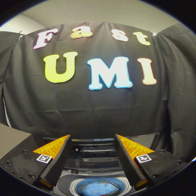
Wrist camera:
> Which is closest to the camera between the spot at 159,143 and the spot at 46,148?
spot at 46,148
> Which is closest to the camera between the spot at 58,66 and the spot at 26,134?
spot at 26,134
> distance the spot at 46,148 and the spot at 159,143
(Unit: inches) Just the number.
43.5
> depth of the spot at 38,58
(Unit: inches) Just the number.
24.7
